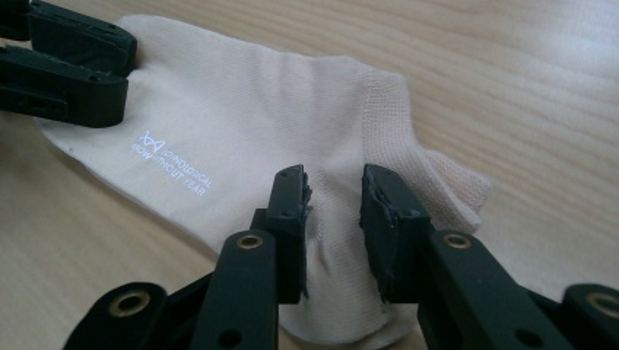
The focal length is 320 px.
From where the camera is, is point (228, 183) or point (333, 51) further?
point (333, 51)

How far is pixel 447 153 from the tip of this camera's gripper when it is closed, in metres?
0.046

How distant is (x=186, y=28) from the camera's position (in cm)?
14.9

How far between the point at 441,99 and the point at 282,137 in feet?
0.227

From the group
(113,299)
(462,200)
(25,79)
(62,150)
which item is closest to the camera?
(113,299)

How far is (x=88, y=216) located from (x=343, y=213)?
10.8cm

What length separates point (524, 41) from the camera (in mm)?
138

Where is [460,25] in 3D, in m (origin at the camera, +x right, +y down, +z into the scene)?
(0.071, -0.070, 0.148)

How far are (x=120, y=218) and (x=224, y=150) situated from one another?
5.3cm

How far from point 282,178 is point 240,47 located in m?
0.076

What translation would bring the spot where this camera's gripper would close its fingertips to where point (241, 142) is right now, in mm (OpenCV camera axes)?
(-34, -19, 6)

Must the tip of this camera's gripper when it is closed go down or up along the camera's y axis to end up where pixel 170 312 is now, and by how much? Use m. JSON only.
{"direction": "down", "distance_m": 0.019}

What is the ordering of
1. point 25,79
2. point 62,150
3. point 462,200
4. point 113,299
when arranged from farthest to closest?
1. point 62,150
2. point 25,79
3. point 462,200
4. point 113,299

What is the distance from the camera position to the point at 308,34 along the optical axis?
0.160m

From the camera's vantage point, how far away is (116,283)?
11.5 centimetres

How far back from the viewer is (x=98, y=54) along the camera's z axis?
14.6 centimetres

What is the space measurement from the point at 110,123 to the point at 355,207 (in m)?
0.102

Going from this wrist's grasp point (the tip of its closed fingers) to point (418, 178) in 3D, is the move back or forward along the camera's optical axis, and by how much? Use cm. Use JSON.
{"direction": "back", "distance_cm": 2.2}

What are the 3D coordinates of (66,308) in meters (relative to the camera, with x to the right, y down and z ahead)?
(-0.088, 0.049, 0.114)

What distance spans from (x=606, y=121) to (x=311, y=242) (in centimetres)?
11.8

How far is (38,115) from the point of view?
0.402 ft

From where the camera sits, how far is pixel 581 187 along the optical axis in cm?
10.7

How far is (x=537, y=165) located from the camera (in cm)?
11.3

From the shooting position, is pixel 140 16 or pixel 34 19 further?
pixel 140 16

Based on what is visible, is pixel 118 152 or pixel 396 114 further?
pixel 118 152

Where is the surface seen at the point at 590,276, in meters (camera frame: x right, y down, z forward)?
(0.085, 0.031, 0.095)

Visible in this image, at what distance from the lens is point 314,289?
0.281 ft
